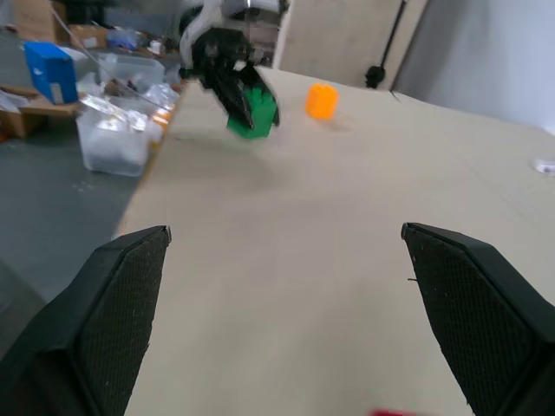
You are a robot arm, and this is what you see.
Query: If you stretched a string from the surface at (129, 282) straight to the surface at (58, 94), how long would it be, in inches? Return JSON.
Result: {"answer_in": 64.8}
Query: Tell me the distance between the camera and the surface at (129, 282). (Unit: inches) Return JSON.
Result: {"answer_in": 2.9}
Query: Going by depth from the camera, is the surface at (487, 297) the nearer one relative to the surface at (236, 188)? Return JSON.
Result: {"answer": true}
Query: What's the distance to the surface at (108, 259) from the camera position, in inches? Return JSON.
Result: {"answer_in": 2.8}
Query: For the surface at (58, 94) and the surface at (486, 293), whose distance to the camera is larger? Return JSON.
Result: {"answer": "surface at (58, 94)"}
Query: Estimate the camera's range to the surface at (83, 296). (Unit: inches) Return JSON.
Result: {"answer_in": 2.4}
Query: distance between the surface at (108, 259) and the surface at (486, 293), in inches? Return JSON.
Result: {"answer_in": 3.0}
